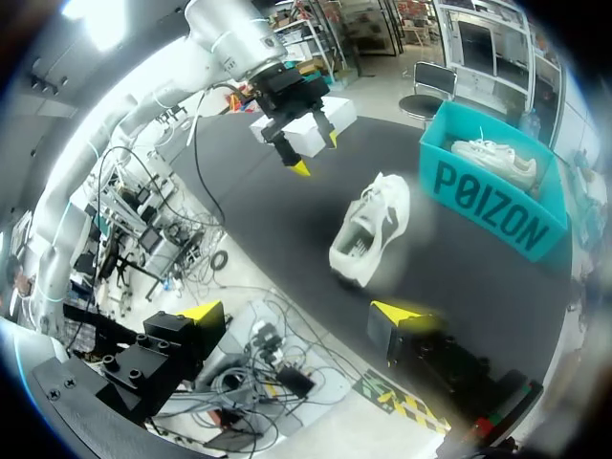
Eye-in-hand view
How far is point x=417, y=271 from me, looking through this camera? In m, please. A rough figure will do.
0.37
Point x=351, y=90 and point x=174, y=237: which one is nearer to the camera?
point x=174, y=237
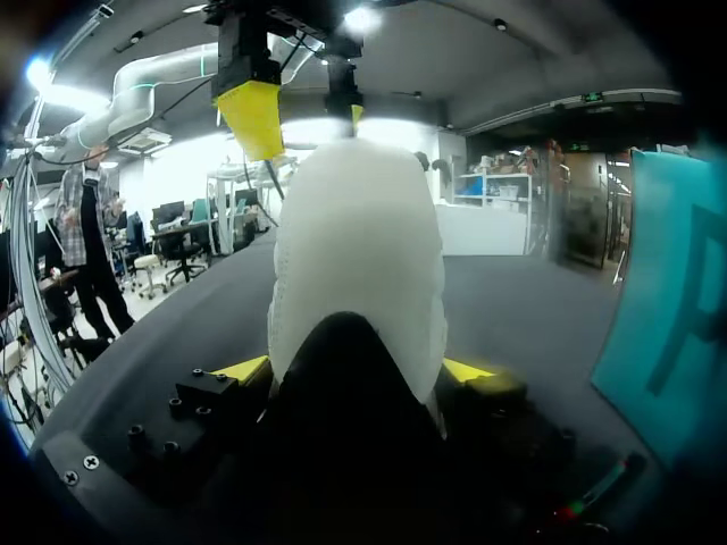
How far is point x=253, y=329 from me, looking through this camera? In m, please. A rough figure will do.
0.19
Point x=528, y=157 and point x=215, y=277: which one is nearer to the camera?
point x=215, y=277
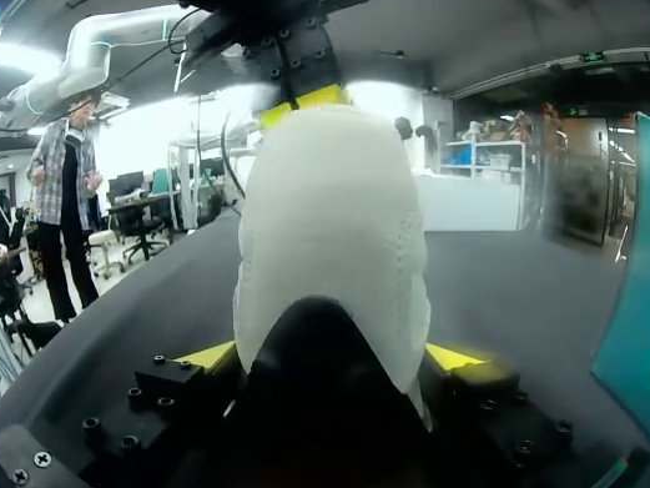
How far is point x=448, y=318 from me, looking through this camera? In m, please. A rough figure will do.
0.18
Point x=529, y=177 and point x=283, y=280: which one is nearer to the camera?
point x=283, y=280
